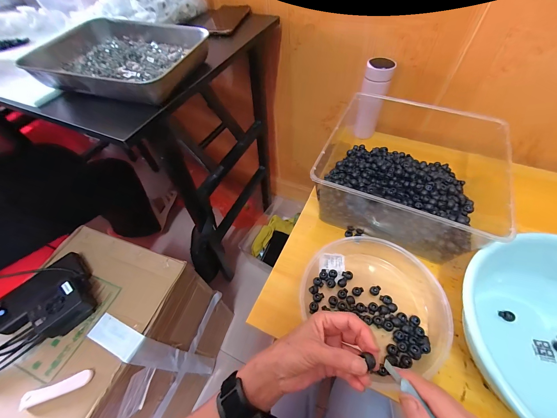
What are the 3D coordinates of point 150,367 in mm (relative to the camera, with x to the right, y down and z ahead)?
(-250, 310, 474)

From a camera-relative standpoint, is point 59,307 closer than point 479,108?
Yes

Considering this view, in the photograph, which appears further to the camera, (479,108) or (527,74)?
(479,108)

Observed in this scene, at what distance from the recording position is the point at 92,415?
14.37 inches

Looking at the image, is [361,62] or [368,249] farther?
[361,62]

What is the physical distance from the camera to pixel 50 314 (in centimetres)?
39.8

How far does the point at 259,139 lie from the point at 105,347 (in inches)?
25.29

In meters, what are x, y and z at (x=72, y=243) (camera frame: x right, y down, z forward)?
(-0.461, 0.077, 0.544)

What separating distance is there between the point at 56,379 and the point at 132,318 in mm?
126

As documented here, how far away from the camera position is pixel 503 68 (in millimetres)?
495

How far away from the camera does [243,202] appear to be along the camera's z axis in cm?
81.2

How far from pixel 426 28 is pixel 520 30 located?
0.516 ft

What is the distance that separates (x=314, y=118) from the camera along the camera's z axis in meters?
0.777

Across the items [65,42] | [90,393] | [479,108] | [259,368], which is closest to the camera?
[259,368]

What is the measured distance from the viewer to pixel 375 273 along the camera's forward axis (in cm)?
45.2

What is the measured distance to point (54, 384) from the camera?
0.374 meters

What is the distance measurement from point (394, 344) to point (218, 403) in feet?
0.887

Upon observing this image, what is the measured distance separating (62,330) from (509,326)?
74.4 cm

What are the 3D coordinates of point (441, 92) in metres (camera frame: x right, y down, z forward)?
(0.384, -0.274, 0.572)

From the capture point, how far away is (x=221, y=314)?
0.759 m

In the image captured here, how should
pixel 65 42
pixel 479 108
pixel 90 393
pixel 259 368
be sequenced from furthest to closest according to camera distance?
pixel 479 108
pixel 65 42
pixel 90 393
pixel 259 368

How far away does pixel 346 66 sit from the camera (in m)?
0.636

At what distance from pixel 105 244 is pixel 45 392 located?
0.838 ft
